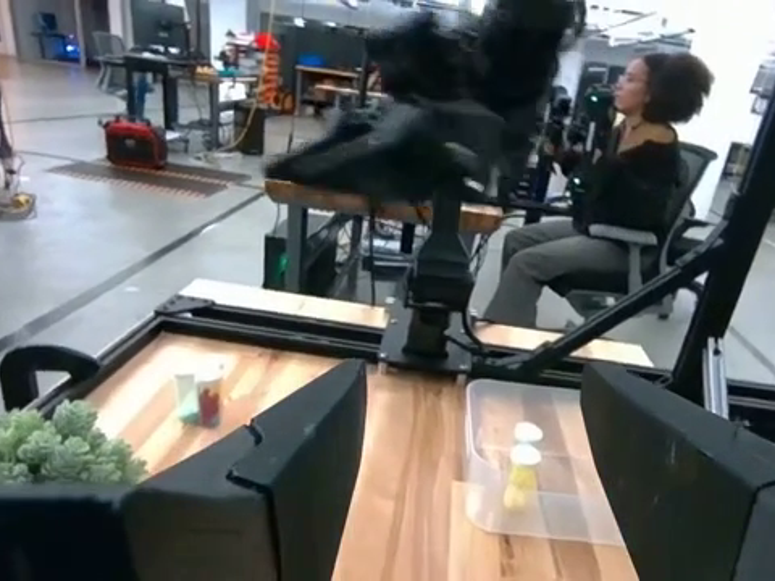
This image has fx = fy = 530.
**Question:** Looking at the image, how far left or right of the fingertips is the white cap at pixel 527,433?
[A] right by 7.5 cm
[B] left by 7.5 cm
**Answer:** A

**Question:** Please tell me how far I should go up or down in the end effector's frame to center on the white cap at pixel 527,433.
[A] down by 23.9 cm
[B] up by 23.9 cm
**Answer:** A

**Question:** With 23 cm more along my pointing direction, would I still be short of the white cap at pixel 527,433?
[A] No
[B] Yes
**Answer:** B

